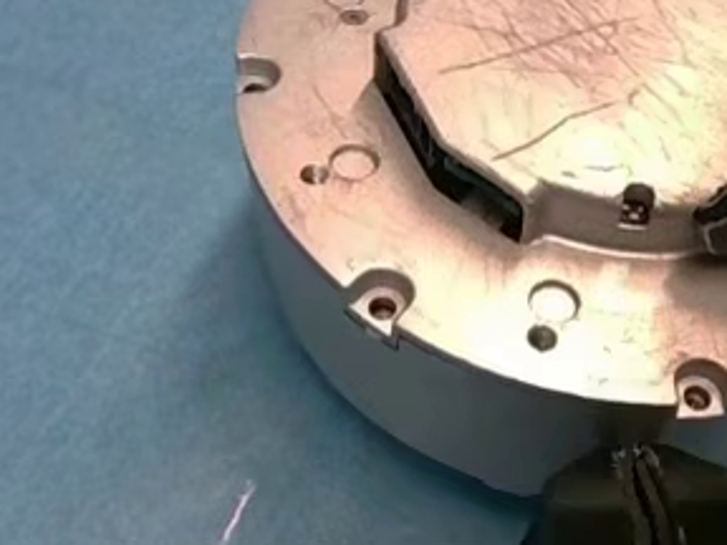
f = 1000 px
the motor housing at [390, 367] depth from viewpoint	9.9 cm
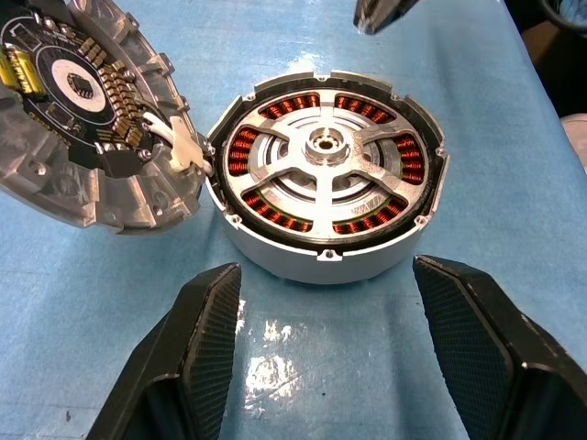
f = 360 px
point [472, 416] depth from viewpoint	7.4 cm
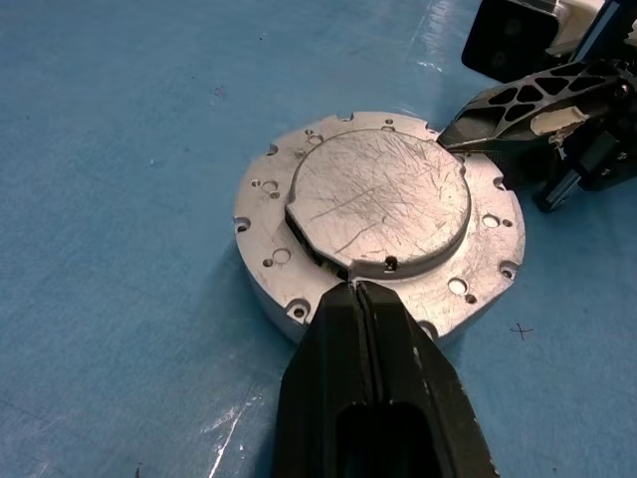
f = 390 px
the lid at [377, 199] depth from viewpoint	11.5 cm
